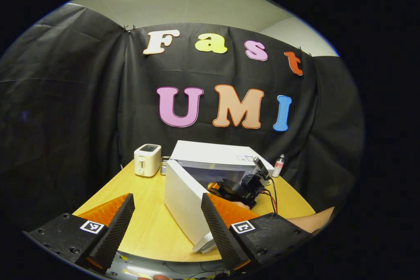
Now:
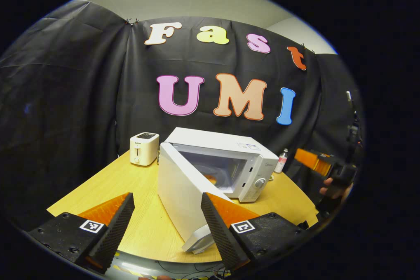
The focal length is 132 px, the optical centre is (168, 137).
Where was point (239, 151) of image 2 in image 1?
[237, 165]
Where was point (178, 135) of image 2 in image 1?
[181, 151]
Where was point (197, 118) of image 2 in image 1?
[197, 130]
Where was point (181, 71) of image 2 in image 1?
[180, 82]
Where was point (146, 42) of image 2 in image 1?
[144, 51]
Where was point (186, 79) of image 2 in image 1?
[186, 91]
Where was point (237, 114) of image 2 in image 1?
[235, 123]
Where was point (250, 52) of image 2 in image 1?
[248, 60]
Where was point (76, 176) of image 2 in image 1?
[82, 188]
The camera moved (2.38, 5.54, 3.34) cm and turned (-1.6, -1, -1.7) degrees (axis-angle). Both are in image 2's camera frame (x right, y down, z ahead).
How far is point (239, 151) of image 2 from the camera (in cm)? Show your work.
Match in image 1: (237, 165)
Lens distortion: too large to triangulate
Depth by eye: about 37.3 cm
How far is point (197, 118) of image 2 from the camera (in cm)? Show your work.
Match in image 1: (197, 130)
Lens distortion: small
Corrected for the turn = (197, 130) rotated by (1.6, 1, 1.7) degrees = (200, 127)
Parallax in y = 127 - 118 = 9 px, too small to triangulate
Depth by eye: about 80.2 cm
